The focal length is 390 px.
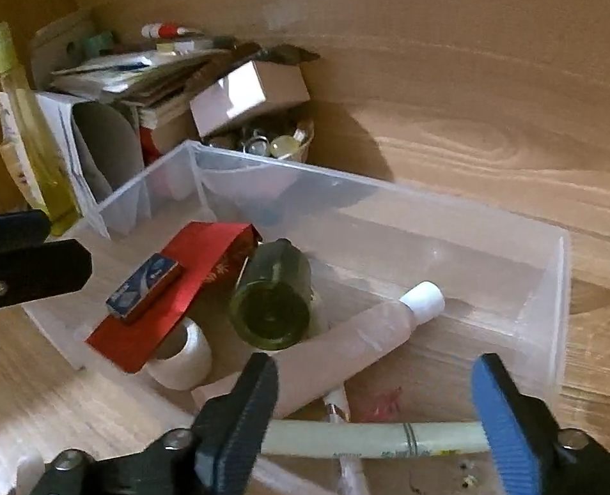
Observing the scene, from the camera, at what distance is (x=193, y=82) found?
270mm

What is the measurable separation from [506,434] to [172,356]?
0.561ft

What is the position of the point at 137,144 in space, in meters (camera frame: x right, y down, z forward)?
(-0.146, -0.087, 0.309)

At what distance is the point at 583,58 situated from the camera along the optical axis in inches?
7.80

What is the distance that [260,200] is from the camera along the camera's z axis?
0.270 meters

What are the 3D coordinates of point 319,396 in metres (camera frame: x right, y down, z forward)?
(0.005, 0.072, 0.182)

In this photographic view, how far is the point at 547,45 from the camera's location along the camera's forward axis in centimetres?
20.8

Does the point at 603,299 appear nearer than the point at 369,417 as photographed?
No

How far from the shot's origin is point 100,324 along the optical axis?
0.692 feet

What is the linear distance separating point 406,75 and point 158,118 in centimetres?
19.9

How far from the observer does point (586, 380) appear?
17.6cm

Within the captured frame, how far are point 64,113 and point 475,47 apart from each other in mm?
308

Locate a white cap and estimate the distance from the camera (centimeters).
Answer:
(424, 303), 21.1 centimeters

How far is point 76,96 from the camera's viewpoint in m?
0.261

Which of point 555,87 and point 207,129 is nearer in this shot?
point 555,87

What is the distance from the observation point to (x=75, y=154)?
0.269 m

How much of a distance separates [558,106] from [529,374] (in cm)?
19.9

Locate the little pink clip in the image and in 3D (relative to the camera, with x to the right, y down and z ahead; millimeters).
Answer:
(387, 405), at (40, 81, 187)

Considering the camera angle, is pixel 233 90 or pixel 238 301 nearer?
pixel 238 301

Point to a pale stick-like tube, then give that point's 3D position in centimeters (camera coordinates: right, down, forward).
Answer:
(367, 441), at (2.4, 8.3, 15.3)
